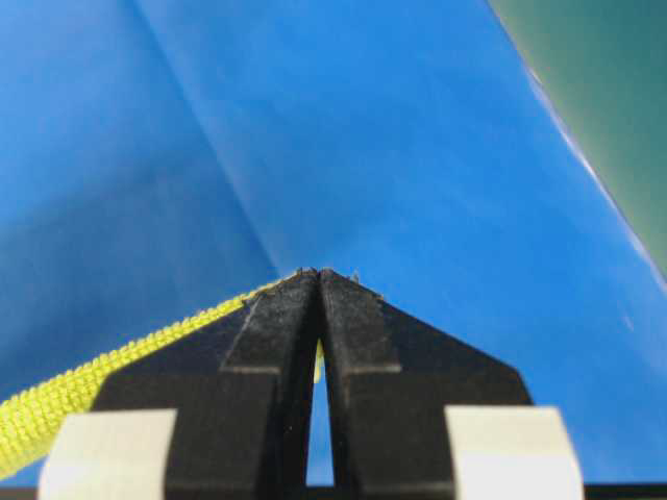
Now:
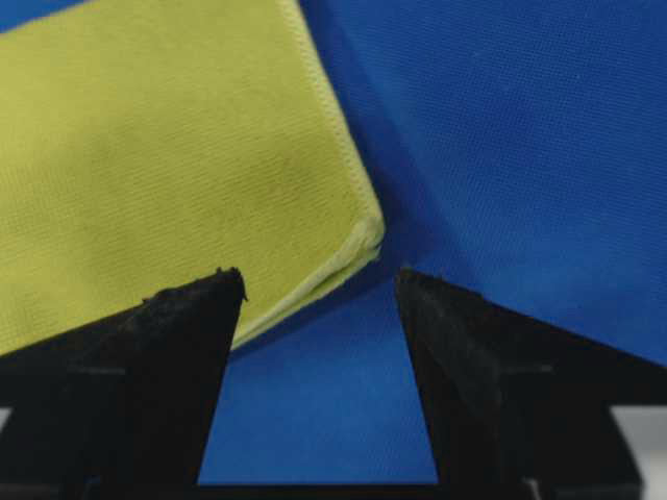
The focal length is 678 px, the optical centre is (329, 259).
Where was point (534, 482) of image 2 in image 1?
on the gripper
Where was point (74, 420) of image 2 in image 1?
on the gripper
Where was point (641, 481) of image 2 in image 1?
on the gripper
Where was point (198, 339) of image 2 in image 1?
on the gripper
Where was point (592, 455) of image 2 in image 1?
on the gripper
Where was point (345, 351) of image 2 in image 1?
out of view
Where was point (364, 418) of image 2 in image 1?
out of view
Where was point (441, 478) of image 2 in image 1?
on the gripper
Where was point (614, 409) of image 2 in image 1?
on the gripper
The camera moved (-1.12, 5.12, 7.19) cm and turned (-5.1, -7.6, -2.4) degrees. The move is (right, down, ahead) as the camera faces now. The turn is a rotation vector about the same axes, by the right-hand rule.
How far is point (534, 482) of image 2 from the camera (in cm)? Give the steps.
Match in image 1: it moves with the camera, so can't triangulate
Estimated depth ≈ 8.1 cm
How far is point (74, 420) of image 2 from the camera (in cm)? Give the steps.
Match in image 1: it moves with the camera, so can't triangulate
Estimated depth ≈ 7.7 cm
